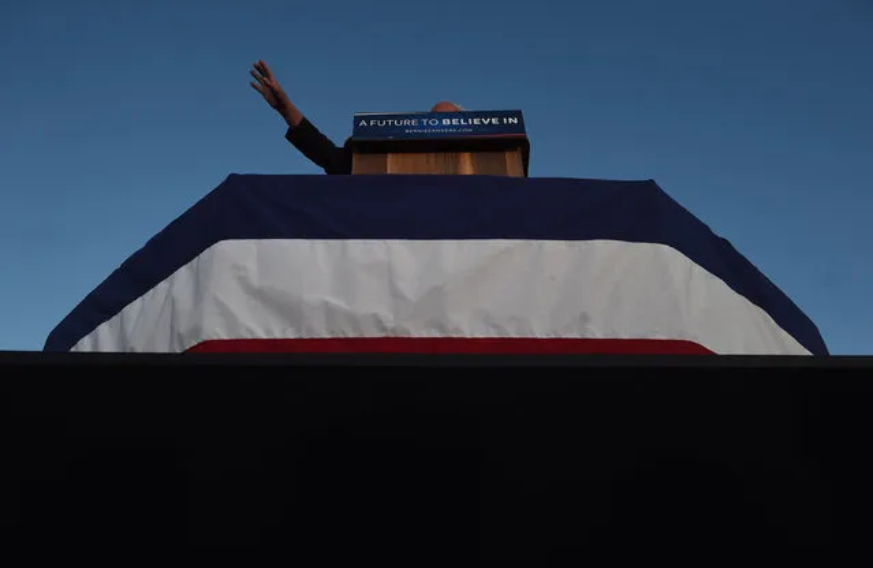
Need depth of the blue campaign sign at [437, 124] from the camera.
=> 3389 mm
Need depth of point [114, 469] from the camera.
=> 1894 mm
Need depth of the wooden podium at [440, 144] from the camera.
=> 3398 mm
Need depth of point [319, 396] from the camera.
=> 1909 mm
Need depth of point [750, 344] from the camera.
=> 3013 mm
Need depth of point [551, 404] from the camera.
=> 1914 mm
